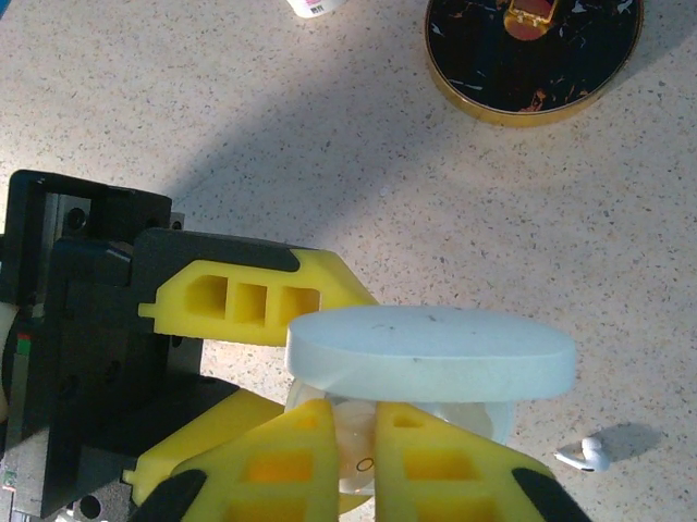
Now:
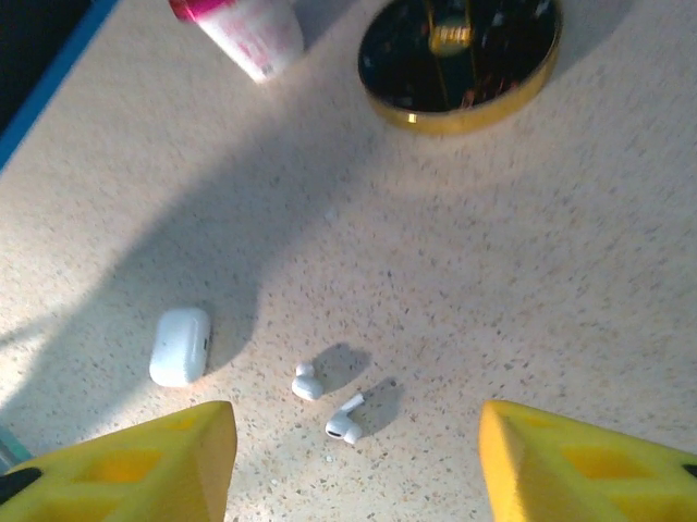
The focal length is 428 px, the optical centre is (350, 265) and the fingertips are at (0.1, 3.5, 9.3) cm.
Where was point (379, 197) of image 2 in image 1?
[435, 181]
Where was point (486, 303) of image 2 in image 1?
[526, 297]
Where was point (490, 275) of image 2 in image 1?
[533, 272]
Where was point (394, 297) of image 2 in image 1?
[445, 281]
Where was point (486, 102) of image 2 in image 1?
[554, 108]
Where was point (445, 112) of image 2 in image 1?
[513, 112]
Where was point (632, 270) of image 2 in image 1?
[650, 283]
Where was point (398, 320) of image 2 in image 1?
[447, 302]
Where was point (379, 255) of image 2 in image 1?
[433, 239]
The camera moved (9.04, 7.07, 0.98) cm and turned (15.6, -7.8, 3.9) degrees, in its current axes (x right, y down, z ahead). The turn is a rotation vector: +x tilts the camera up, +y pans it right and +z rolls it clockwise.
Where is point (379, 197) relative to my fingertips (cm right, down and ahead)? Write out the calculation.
In image 1: (435, 181)
Lens distortion: small
Without the rotation = (435, 181) rotated by (-15.6, 7.8, -3.9) degrees = (494, 290)
Shift in x = 494 - 379 = 115 px
Pixels from centre = 494 - 350 = 144 px
Depth = (focal length · move right - pixels from centre · move ahead) / shift = (428 · 9.04 - 144 · 0.98) / 115 = (3869.12 - 141.12) / 115 = 3728 / 115 = 32.4 cm
Right of the camera = (x - centre x) · depth / focal length = (379 - 350) · 32.4 / 428 = 2.2 cm
Down from the camera = (y - centre y) · depth / focal length = (197 - 265) · 32.4 / 428 = -5.1 cm
From the fingertips = (right, down, depth) - fingertips = (2.2, -5.1, 32.4) - (0.1, 3.5, 9.3) = (2.1, -8.6, 23.1) cm
Is that point where the fingertips would close? no
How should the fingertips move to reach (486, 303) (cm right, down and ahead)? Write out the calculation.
In image 1: (526, 297)
Lens distortion: small
Without the rotation = (526, 297) rotated by (-15.6, 7.8, -3.9) degrees = (618, 411)
Shift in x = 618 - 486 = 132 px
Pixels from centre = 618 - 350 = 268 px
Depth = (focal length · move right - pixels from centre · move ahead) / shift = (428 · 9.04 - 268 · 0.98) / 132 = (3869.12 - 262.64) / 132 = 3606.48 / 132 = 27.3 cm
Right of the camera = (x - centre x) · depth / focal length = (486 - 350) · 27.3 / 428 = 8.7 cm
Down from the camera = (y - centre y) · depth / focal length = (303 - 265) · 27.3 / 428 = 2.4 cm
From the fingertips = (right, down, depth) - fingertips = (8.7, 2.4, 27.3) - (0.1, 3.5, 9.3) = (8.6, -1.1, 18.0) cm
Is that point where the fingertips would close? no
